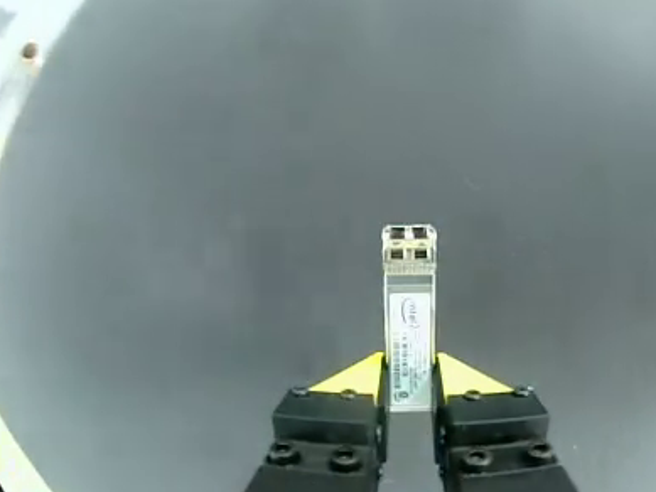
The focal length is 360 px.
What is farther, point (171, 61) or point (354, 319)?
point (171, 61)

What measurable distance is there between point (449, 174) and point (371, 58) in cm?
7.1

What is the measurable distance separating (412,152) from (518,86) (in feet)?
0.207

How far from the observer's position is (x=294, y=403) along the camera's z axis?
0.278ft

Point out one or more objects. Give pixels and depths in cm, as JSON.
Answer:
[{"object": "optical module", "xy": [410, 292], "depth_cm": 9.9}]

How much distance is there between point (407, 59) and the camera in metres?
0.151

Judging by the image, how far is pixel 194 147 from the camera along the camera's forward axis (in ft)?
0.560

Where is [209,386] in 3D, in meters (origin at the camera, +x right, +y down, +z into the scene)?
(-0.059, 0.066, 0.154)

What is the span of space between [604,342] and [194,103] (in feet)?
0.775

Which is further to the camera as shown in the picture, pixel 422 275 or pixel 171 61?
pixel 171 61

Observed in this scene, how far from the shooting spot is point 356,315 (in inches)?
5.63

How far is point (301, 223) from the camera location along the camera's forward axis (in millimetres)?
153

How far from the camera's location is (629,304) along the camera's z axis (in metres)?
0.115

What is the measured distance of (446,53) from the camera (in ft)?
0.482

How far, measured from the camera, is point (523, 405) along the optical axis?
71 mm

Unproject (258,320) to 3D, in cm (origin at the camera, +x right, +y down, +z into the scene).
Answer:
(-3.1, 3.3, 15.2)

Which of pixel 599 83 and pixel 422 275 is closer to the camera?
pixel 422 275

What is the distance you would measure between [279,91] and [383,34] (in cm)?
6.0
